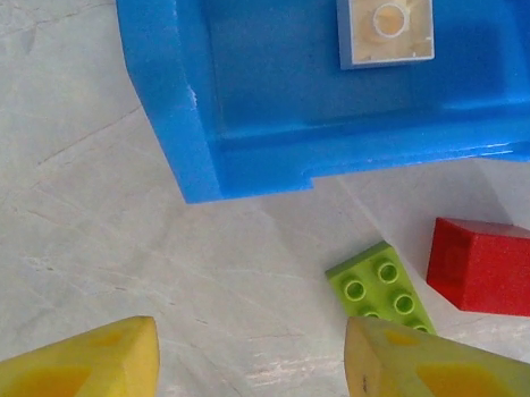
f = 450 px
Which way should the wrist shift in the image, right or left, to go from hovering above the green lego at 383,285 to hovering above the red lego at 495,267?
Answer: right
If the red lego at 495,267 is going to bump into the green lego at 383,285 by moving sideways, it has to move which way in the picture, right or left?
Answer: left
